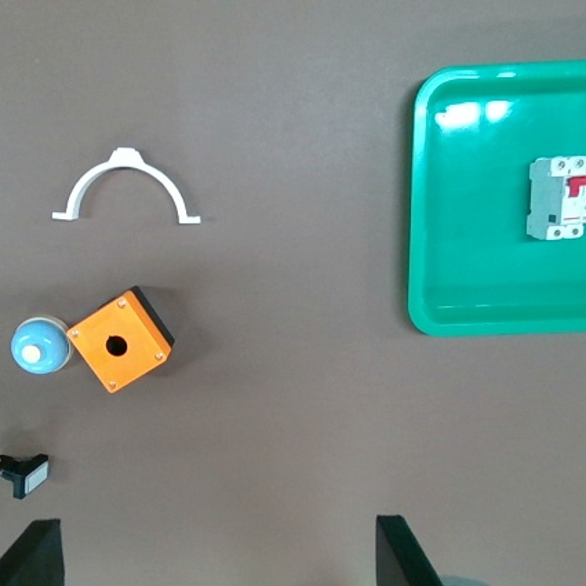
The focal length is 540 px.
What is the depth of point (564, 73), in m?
0.497
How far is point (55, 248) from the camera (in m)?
0.570
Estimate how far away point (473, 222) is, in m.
0.560
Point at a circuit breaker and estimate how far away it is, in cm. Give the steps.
Location: (564, 192)
Edge pixels: (566, 157), (566, 237)
Size in the image = 237 - 157 = 80 px
True size: about 7.5 cm
Depth = focal length * true size / size in the image = 540 * 7.5 / 80 = 50.6 cm
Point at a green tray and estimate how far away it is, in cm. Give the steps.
Location: (486, 279)
Edge pixels: (550, 62), (550, 331)
Size in the image = 331 - 62 = 269 px
True size: about 26.3 cm
Depth = focal length * true size / size in the image = 540 * 26.3 / 269 = 52.8 cm
